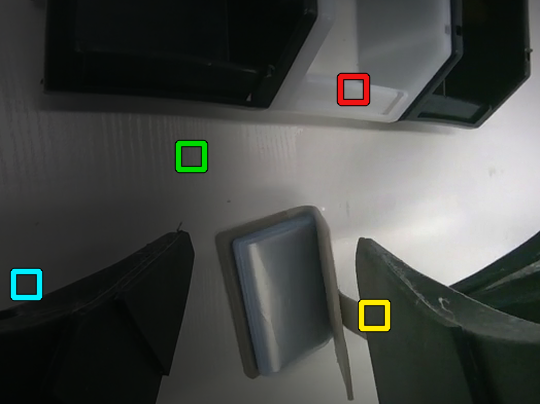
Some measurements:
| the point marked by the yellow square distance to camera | 11.7 centimeters |
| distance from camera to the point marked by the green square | 25.1 centimeters |
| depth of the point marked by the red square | 26.5 centimeters |
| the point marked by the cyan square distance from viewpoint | 20.4 centimeters |
